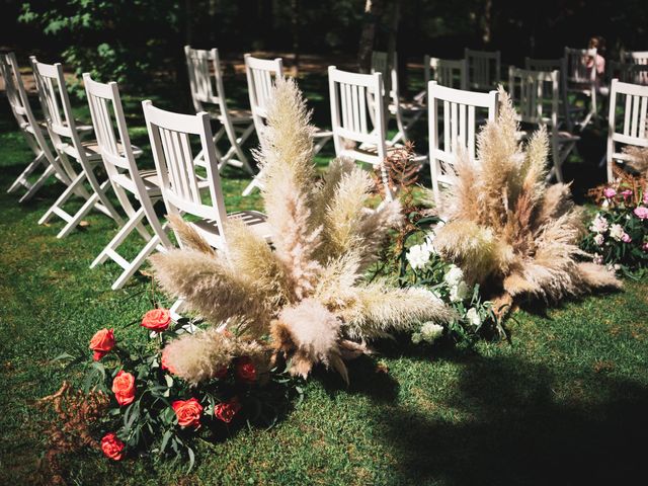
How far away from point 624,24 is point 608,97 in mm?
7268

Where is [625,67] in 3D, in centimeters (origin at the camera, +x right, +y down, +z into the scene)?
(324, -189, 692)

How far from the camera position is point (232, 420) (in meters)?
2.87

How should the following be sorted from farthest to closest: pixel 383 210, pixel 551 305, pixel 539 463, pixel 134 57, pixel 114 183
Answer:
pixel 134 57
pixel 114 183
pixel 551 305
pixel 383 210
pixel 539 463

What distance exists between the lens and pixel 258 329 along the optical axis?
2912 millimetres

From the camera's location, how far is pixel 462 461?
261cm

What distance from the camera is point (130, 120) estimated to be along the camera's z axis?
8.94 metres

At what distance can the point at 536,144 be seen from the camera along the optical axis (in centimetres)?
353

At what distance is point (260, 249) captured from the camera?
9.05ft

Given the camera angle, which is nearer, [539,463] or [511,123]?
[539,463]

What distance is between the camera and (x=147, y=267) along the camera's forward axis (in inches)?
176

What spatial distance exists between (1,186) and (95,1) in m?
2.60

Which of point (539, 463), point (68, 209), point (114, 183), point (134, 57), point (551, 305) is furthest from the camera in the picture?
point (134, 57)

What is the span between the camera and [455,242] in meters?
3.25

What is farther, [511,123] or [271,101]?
[511,123]

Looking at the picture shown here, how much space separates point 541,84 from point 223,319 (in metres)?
4.35

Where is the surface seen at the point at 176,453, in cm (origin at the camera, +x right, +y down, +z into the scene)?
(-61, 87, 267)

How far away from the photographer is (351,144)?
5648mm

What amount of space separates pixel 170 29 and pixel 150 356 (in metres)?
6.61

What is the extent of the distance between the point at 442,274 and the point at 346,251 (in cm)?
83

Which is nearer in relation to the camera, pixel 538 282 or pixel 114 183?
pixel 538 282

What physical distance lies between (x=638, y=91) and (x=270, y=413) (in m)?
3.61

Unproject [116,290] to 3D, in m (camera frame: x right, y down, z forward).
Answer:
(-1.33, 0.30, 4.14)
